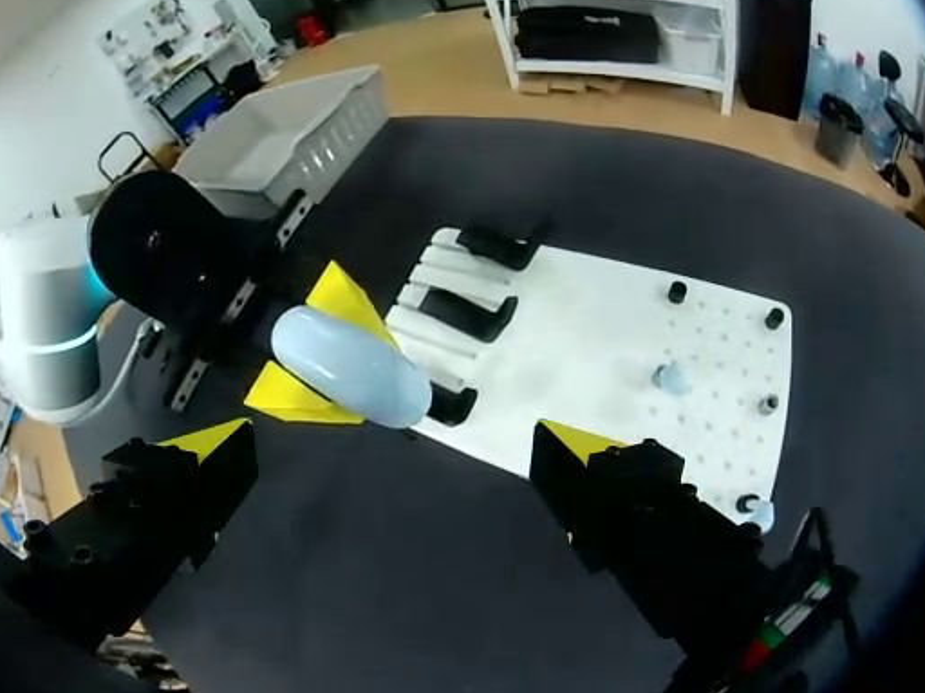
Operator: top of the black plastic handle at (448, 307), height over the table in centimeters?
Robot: 3.8
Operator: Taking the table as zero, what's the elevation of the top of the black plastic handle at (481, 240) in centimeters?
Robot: 3.4
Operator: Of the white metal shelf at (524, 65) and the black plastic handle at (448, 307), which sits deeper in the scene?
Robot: white metal shelf
